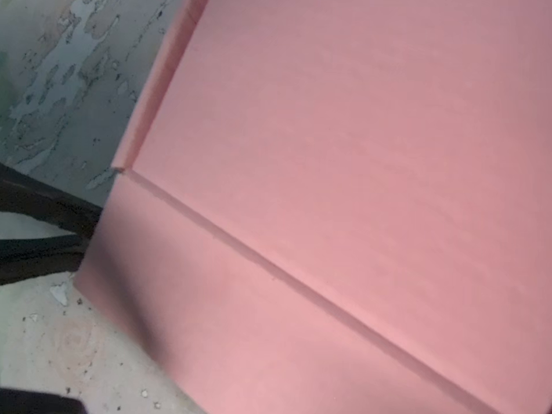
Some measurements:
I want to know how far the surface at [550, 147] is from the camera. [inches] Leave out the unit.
2.9
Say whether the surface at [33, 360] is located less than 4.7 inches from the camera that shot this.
nope
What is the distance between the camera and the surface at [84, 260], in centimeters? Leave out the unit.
15.8
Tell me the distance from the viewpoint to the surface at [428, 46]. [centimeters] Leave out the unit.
9.7
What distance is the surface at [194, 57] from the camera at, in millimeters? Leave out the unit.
146
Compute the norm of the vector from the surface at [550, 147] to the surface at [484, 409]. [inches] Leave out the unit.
2.1
